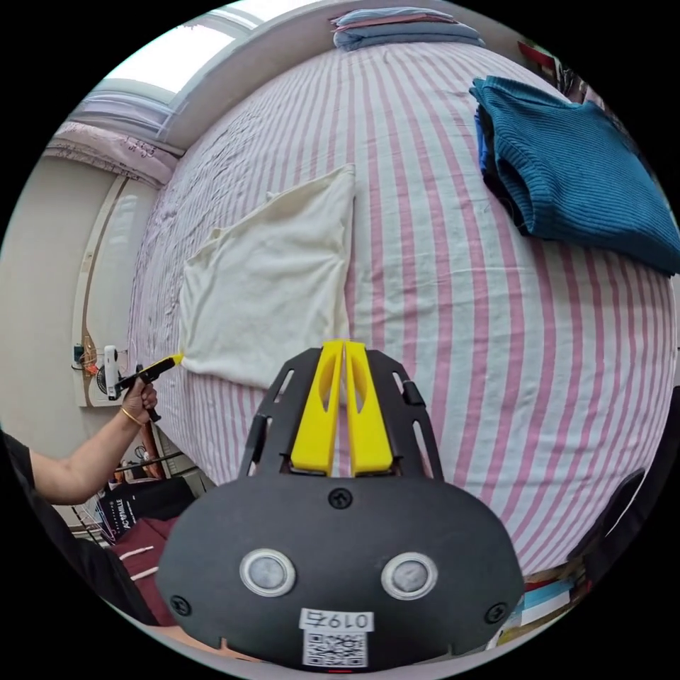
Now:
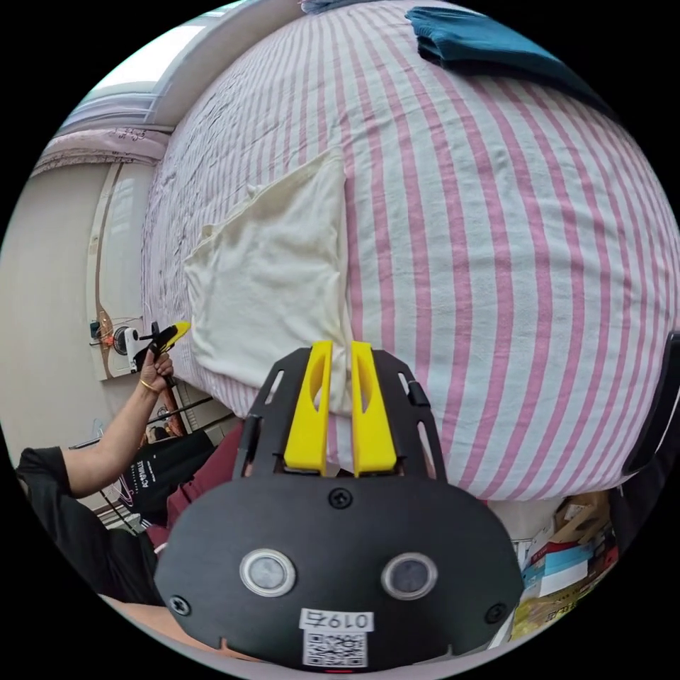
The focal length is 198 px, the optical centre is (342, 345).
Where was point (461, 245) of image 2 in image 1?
[463, 469]
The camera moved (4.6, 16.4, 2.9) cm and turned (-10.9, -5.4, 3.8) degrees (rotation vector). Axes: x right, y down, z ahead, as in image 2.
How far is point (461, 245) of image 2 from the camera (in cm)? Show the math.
Match in image 1: (463, 469)
Lens distortion: too large to triangulate
Estimated depth ≈ 13.0 cm
